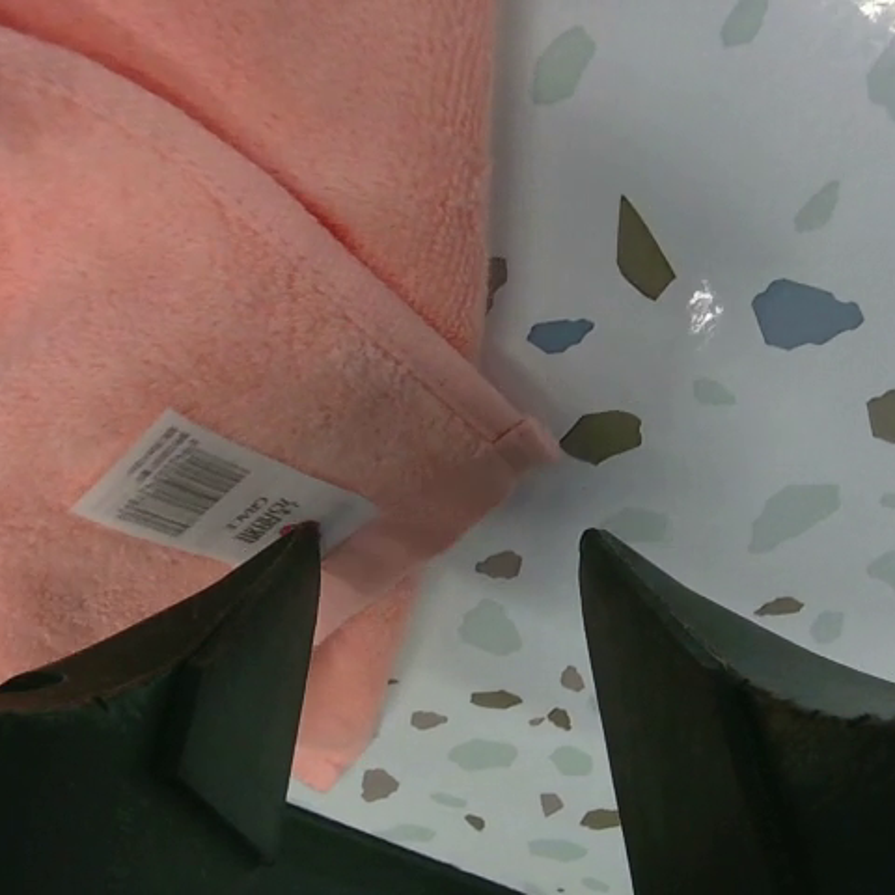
To reach the towel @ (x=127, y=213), the hand has to go left.
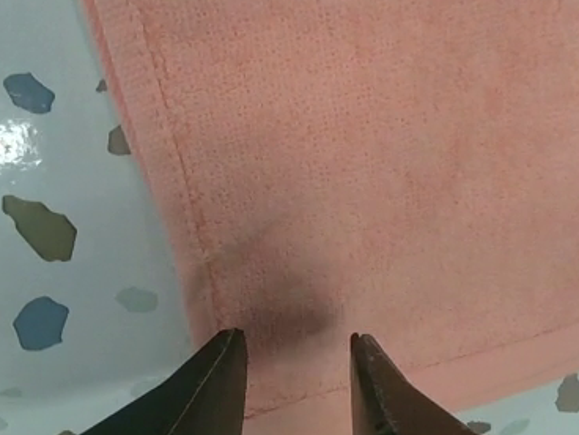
To reach the salmon towel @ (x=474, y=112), the hand has to go right.
